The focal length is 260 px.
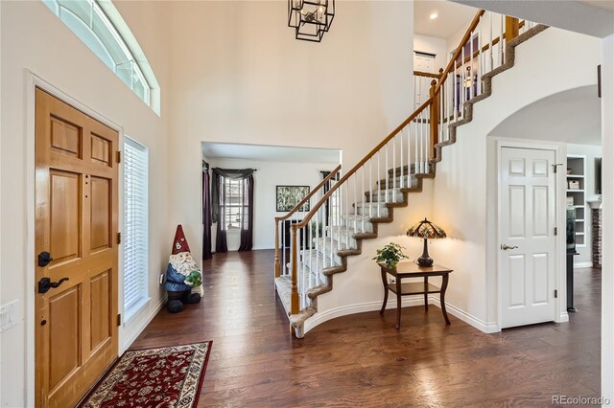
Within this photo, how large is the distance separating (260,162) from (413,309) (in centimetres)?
584

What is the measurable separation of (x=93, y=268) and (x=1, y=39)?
1.51 meters

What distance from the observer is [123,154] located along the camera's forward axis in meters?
2.41

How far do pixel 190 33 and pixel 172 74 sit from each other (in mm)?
712

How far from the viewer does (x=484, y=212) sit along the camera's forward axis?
9.23 feet

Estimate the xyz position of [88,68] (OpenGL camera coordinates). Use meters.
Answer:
(-1.60, 1.00, -1.90)

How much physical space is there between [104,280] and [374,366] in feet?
7.84

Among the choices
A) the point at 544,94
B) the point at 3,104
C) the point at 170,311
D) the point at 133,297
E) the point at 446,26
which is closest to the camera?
the point at 3,104

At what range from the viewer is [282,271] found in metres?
4.56

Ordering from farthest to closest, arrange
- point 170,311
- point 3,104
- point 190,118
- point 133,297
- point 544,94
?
1. point 190,118
2. point 170,311
3. point 133,297
4. point 544,94
5. point 3,104

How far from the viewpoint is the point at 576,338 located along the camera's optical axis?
2.66 metres

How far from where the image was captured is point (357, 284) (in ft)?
10.7

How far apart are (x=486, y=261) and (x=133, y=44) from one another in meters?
4.44

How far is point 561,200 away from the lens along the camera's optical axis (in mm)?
3035

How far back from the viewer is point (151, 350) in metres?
2.45

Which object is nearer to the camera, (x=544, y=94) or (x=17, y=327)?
(x=17, y=327)

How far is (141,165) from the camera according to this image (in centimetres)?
300

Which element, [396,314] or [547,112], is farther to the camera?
[396,314]

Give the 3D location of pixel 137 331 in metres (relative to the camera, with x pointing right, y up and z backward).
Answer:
(-1.77, -1.34, -2.71)

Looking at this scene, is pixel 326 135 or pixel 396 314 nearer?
pixel 396 314

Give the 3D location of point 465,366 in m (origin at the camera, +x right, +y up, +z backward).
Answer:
(1.36, -1.40, -2.22)

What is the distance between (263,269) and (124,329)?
3.10 meters

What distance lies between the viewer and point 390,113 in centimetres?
468
